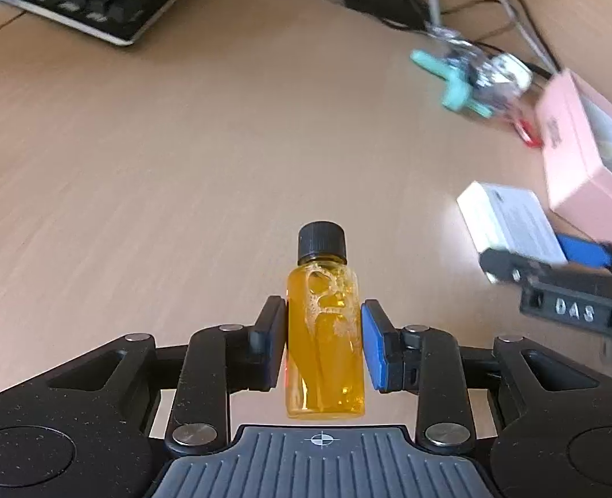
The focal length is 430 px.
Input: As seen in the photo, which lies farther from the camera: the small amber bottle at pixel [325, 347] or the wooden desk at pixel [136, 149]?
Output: wooden desk
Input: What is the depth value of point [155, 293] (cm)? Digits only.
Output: 19.2
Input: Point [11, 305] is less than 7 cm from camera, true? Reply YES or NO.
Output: NO.
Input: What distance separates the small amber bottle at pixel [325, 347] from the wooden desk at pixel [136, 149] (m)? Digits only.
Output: 0.172
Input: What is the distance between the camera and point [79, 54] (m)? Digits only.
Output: 0.248
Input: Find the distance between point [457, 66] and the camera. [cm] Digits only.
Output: 37.7
